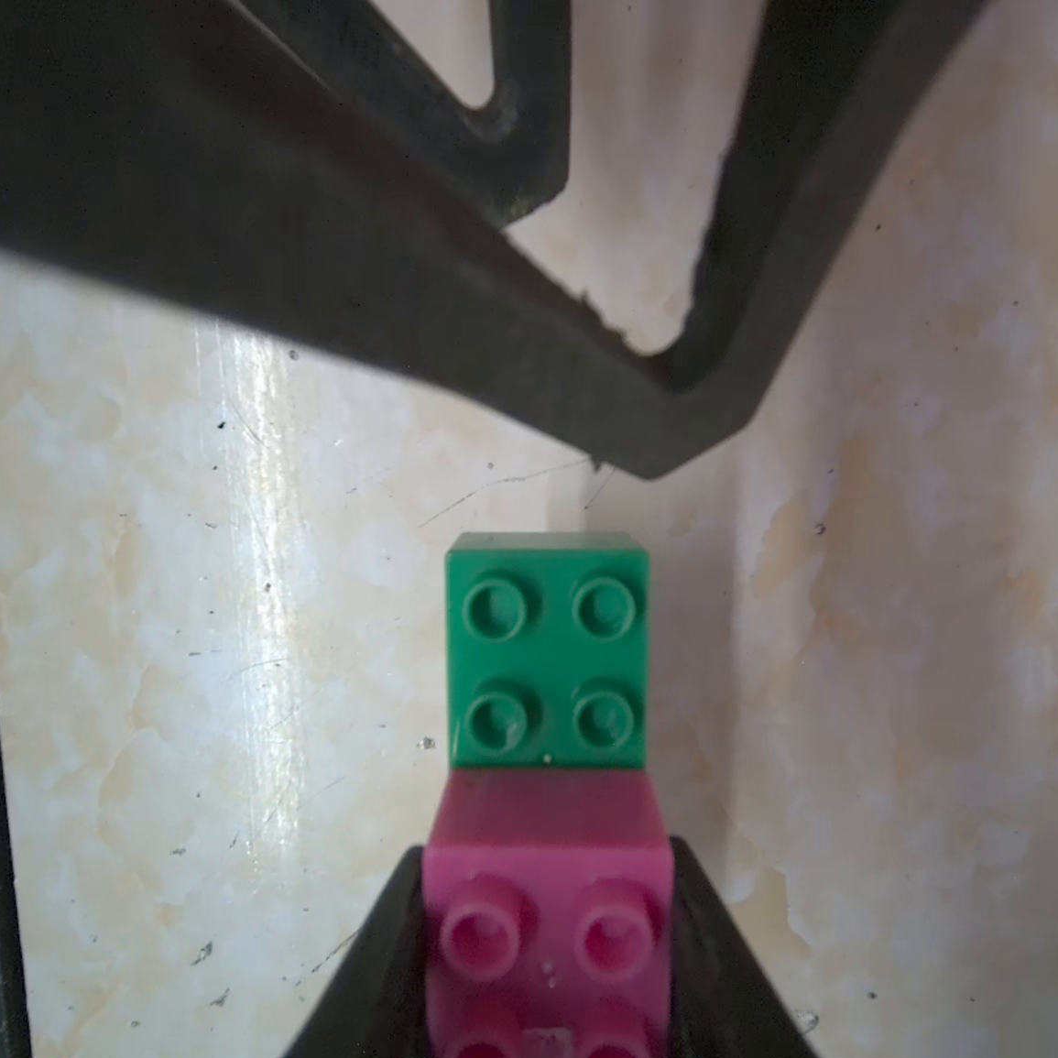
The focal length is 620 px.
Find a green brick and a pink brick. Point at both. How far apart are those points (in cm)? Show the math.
Green brick: at (546, 656), depth ≈ 9.0 cm
Pink brick: at (550, 951), depth ≈ 7.5 cm
Gap in the image plane ≈ 3.1 cm
Depth gap = 9.0 - 7.5 = 1.5 cm
Total distance = √(gap in the image plane² + depth gap²) = √(3.1² + 1.5²) = 3.4 cm
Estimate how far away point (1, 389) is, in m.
0.159
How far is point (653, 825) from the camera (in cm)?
7.9
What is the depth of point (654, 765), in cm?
17.9
